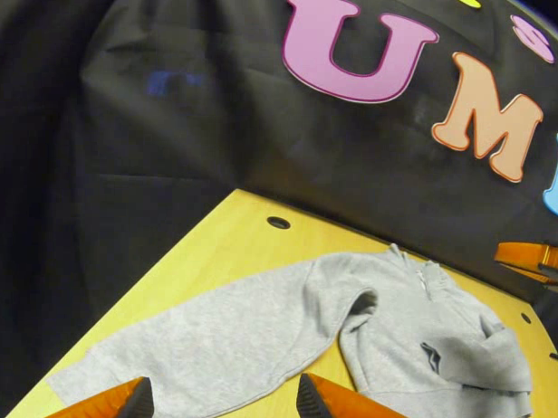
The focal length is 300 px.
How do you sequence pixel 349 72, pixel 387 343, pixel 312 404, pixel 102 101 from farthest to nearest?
pixel 349 72 → pixel 102 101 → pixel 387 343 → pixel 312 404

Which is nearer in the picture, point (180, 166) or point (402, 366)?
point (402, 366)

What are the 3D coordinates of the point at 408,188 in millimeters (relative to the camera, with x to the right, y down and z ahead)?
(311, -67, 653)

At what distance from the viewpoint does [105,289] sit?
0.68m

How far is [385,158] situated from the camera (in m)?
0.64

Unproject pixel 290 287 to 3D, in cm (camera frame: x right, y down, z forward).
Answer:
(1.9, 13.1, 41.5)

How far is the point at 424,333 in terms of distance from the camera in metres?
0.40

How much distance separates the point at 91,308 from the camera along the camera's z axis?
0.68 metres

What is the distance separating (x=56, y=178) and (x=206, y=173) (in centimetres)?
35.4

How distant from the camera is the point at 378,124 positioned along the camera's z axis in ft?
1.98

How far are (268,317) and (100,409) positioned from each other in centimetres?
29.2

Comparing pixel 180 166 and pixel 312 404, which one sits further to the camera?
pixel 180 166

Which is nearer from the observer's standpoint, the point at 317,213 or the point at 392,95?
the point at 392,95

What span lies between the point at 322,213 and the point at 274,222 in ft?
0.51

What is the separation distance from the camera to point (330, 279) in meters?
0.46

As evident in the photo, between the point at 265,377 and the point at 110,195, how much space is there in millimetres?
567

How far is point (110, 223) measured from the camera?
621 mm

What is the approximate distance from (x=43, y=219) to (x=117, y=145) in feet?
0.80

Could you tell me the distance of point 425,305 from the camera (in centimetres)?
48.4

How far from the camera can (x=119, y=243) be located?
25.66 inches

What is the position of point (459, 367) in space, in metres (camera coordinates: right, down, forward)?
(0.280, 0.235, 0.301)

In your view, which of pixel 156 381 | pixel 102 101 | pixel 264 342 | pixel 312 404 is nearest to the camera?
pixel 312 404

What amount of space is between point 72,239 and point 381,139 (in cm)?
77.1
